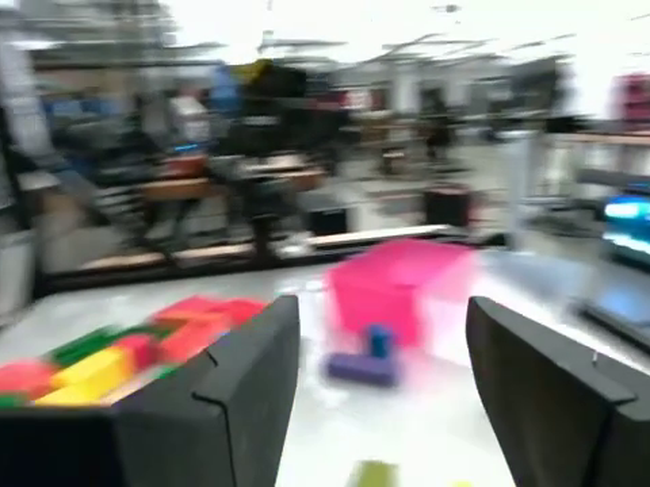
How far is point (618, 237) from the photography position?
309.4 cm

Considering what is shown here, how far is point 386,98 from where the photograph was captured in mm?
4694

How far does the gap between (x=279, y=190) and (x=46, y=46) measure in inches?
142.98

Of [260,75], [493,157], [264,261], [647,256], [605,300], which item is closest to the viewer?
[260,75]

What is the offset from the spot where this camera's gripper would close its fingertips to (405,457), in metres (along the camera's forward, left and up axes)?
(0.216, -0.046, -0.141)

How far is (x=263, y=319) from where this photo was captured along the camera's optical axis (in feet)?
0.290

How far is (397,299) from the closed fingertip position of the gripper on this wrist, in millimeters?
370

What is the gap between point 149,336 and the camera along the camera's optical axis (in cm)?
51.1

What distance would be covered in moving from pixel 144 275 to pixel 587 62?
14.943 ft

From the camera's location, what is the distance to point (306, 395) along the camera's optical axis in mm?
405

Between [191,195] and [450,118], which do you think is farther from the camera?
[450,118]

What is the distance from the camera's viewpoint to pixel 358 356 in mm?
438

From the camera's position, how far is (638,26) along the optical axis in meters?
3.712

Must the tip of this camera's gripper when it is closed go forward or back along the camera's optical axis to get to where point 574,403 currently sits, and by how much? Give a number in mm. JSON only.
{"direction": "back", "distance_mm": 45}

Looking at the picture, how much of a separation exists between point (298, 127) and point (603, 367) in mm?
525

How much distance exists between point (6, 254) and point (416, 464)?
65.3 centimetres

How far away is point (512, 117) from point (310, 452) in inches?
177.99

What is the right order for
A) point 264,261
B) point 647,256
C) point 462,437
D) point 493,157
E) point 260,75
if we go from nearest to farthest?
1. point 462,437
2. point 260,75
3. point 264,261
4. point 647,256
5. point 493,157

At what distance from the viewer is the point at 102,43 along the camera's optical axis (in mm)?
3453

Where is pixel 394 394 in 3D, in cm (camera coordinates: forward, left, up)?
(39.9, -6.4, -13.8)

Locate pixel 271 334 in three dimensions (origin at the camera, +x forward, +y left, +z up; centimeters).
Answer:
(8.1, 1.0, -1.7)

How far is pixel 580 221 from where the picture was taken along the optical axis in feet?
12.391

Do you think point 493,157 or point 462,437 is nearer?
point 462,437

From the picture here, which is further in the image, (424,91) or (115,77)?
(424,91)

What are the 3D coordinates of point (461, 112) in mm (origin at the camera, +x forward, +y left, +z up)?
(4626, -1447, 1390)

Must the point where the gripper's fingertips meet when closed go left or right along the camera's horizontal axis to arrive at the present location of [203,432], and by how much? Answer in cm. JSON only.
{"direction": "left", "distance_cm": 2.8}

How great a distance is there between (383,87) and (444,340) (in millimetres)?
4593
